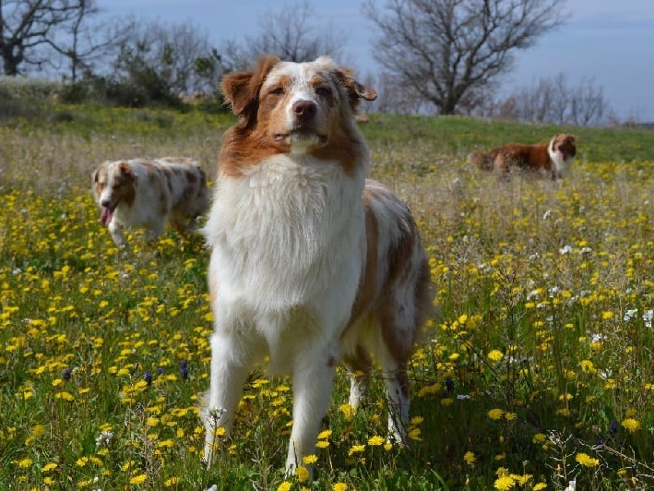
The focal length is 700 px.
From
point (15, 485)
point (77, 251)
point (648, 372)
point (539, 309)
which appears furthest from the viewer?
point (77, 251)

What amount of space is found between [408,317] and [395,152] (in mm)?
10944

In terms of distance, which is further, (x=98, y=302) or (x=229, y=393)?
(x=98, y=302)

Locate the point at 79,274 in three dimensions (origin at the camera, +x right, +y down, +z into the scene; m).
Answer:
(-2.19, 0.26, 6.13)

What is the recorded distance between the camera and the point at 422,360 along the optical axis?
436cm

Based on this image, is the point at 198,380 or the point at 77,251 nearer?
the point at 198,380

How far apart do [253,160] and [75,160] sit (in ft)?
27.6

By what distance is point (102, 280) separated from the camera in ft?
19.0

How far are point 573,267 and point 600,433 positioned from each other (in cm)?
208

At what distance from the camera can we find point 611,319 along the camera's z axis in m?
4.00

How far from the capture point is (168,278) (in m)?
6.41

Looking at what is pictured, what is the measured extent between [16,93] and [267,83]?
24.1 m

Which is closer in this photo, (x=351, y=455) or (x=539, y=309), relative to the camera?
(x=351, y=455)

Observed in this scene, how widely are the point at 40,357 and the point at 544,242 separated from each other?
438 centimetres

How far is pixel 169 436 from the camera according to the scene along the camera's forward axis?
3.49 meters

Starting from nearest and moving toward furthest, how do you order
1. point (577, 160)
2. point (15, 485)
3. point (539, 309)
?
point (15, 485) < point (539, 309) < point (577, 160)

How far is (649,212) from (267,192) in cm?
608

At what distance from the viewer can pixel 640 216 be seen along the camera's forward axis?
698 cm

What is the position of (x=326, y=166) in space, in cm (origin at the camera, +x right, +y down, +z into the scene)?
(0, -36, 318)

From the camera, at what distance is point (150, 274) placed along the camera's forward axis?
5.99 meters

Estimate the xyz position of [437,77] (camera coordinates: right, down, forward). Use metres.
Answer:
(7.55, -11.49, 47.73)

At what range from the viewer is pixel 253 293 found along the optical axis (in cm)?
312

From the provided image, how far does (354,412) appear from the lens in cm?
376
